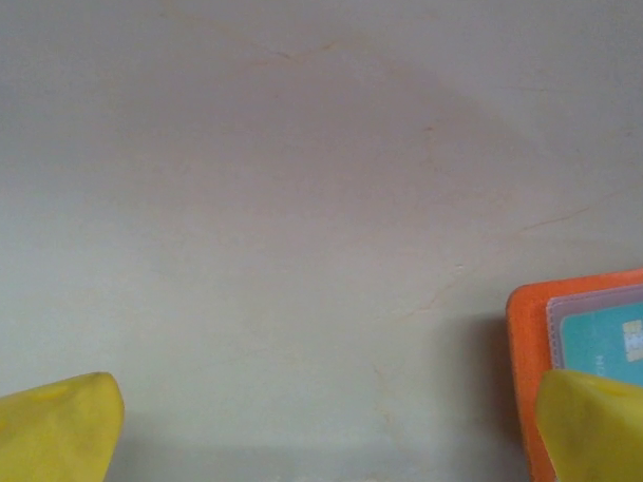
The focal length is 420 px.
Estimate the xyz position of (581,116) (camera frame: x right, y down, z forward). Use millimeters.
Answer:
(89, -43, 141)

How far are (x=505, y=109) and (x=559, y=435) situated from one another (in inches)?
3.96

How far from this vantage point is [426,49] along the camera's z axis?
137 mm

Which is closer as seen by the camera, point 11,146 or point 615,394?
point 615,394

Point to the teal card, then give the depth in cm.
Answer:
[616,344], 11.9 cm

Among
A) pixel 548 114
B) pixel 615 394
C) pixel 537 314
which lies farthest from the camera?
pixel 548 114

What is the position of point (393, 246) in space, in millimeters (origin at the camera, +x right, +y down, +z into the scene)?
(23, 2, 131)

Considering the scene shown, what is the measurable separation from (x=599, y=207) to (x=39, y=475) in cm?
16.6

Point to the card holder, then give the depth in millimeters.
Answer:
(526, 335), 118 millimeters

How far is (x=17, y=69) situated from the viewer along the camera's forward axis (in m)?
0.124

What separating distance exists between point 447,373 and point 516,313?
0.029m

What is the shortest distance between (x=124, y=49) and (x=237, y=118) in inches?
1.62

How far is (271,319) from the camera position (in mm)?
126

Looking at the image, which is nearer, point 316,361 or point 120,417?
point 120,417

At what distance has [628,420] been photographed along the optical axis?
0.067m

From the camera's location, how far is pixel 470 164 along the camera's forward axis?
136 mm

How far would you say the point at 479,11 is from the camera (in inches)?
5.52

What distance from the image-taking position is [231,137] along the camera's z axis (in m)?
0.129

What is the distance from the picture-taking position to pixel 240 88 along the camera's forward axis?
0.130 metres
